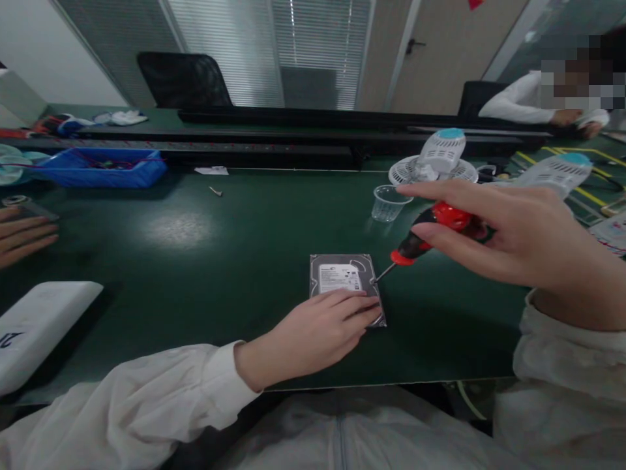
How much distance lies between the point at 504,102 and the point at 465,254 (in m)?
1.260

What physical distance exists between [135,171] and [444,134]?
66.6cm

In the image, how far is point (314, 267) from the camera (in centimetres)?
31.9

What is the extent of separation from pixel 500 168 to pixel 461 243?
0.702m

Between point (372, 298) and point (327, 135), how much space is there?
0.624 m

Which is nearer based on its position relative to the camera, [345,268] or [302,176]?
[345,268]

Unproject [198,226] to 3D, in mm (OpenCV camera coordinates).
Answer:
(-276, -23, 539)

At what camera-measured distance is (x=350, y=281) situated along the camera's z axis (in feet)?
0.978

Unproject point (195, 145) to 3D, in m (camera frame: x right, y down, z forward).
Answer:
(-0.298, -0.305, 0.583)

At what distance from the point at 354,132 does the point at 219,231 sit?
56.5 centimetres

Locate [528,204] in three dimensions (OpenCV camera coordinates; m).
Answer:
(0.116, -0.022, 0.101)

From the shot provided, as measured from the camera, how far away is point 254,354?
0.660 ft

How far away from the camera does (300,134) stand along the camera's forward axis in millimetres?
633

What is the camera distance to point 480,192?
113mm

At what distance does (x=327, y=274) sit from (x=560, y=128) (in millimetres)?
1330

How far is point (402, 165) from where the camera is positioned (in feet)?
1.765

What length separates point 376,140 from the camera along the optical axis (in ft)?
1.966

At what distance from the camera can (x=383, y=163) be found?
59.8cm

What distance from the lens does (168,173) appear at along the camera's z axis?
0.565 metres
